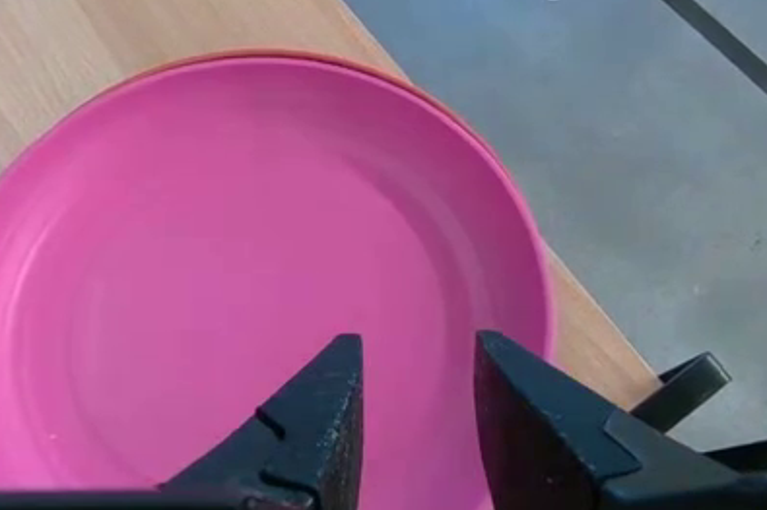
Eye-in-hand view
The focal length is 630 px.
Query: Determine if the end effector, advanced 22 centimetres along its pointing direction, would still be short of the round matte magenta plate at 220,280. Answer yes or no.
Result: No
Query: sideways offset the terracotta plate at 307,68 vs gripper
Give it in centimeters.
Result: 3.1 left
Query: How far does the round matte magenta plate at 220,280 sit to either side of the jaws? Give it in centimeters.
Result: 6.1 left
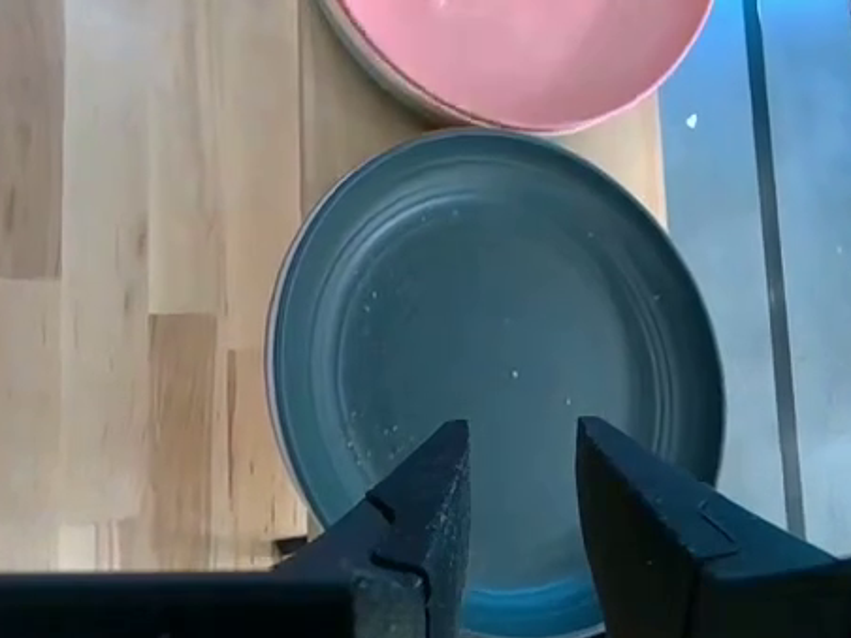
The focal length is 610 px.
Query: Determine if the end effector, advanced 5.7 centimetres along its pointing direction, would still be short of the charcoal plate at 501,358. Answer yes or no.
Result: Yes
